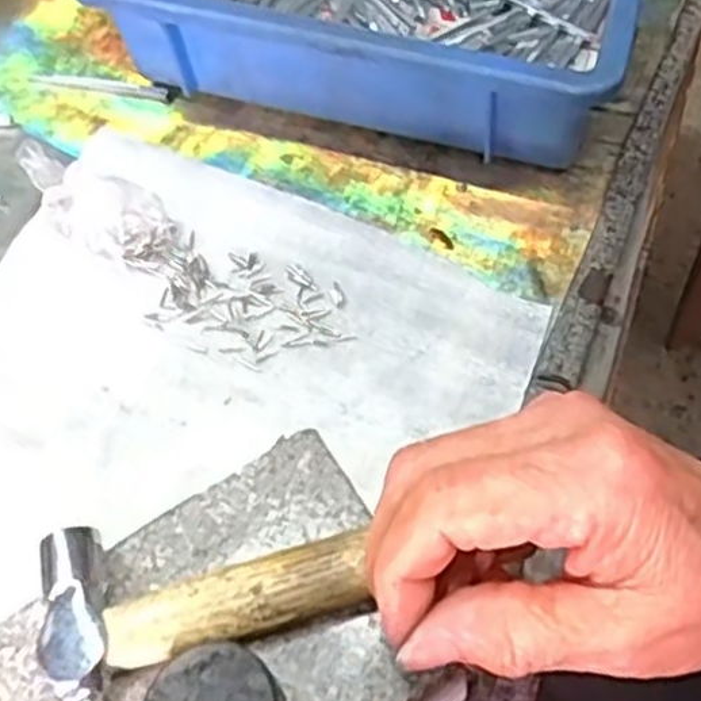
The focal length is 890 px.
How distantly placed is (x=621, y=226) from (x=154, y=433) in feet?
0.779

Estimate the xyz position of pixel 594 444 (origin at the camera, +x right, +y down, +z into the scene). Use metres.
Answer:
(0.059, 0.022, 0.214)

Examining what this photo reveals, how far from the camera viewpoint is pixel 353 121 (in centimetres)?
48.1

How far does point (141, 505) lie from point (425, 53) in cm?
23.5

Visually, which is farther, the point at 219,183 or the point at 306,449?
the point at 219,183

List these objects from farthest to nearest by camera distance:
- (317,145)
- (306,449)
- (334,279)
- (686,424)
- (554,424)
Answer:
(686,424), (317,145), (334,279), (306,449), (554,424)

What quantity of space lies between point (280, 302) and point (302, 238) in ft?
0.122

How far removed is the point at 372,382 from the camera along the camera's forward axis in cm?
40.6

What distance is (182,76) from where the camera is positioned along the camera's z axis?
49.3 centimetres

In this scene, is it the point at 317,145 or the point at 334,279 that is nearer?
the point at 334,279

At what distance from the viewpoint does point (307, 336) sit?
1.386ft

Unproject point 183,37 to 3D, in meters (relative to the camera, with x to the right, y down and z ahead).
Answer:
(-0.089, -0.167, 0.461)

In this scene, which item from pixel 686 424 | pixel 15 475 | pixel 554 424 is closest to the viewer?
pixel 554 424

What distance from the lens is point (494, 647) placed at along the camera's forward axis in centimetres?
22.7

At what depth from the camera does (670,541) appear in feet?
0.711

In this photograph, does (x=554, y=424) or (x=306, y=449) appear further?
(x=306, y=449)

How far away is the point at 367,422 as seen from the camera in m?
0.395

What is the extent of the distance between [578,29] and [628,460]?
361 mm

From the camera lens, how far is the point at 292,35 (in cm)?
42.4

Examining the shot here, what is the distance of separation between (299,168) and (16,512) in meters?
0.214

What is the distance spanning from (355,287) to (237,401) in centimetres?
7.8

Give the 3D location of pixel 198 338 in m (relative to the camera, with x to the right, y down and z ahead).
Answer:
(-0.071, -0.007, 0.428)

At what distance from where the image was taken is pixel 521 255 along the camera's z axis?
43.2 cm
